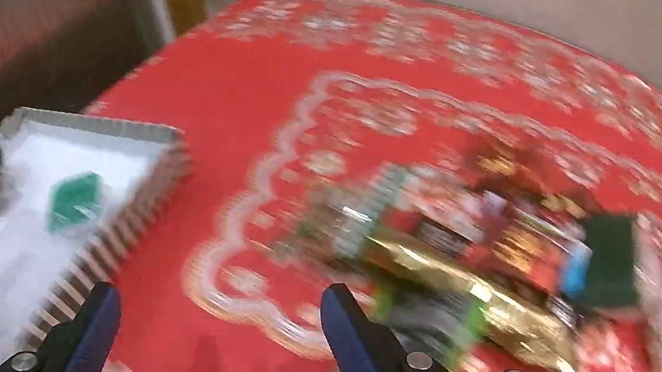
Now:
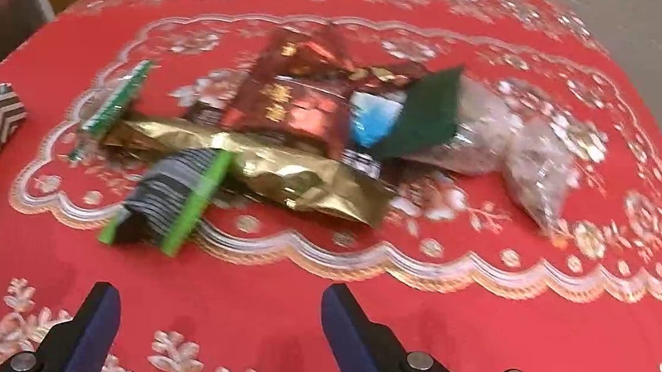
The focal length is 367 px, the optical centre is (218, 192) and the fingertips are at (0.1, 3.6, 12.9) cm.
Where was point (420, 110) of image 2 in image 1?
[607, 260]
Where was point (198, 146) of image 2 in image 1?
[456, 290]
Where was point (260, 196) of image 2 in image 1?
[491, 341]
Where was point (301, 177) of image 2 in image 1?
[532, 333]
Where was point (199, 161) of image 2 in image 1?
[457, 307]
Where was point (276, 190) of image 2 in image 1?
[512, 342]
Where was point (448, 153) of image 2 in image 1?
[622, 308]
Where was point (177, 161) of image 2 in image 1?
[443, 310]
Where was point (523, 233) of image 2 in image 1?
out of view
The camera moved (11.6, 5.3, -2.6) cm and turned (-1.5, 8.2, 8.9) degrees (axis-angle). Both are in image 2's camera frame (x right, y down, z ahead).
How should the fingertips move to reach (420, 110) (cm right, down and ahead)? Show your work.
Same point in image 1: (607, 260)
Lens distortion: too large to triangulate
Depth by eye ≈ 19.2 cm
Right of the camera ≈ 12.2 cm
Down from the camera ≈ -4.9 cm
Offset = (right, down, depth) - fingertips = (12.2, -4.9, 19.2) - (0.1, 3.6, 12.9) = (12.1, -8.5, 6.3) cm
Would the fingertips close on that exact spot? no
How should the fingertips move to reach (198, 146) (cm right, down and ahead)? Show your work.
Same point in image 1: (456, 290)
Lens distortion: too large to triangulate
Depth by eye ≈ 20.1 cm
Right of the camera = (x - centre x) · depth / focal length = (198 - 218) · 20.1 / 367 = -1.1 cm
Down from the camera = (y - centre y) · depth / focal length = (146 - 192) · 20.1 / 367 = -2.5 cm
Offset = (right, down, depth) - fingertips = (-1.1, -2.5, 20.1) - (0.1, 3.6, 12.9) = (-1.2, -6.1, 7.2) cm
Would the fingertips close on that exact spot? no
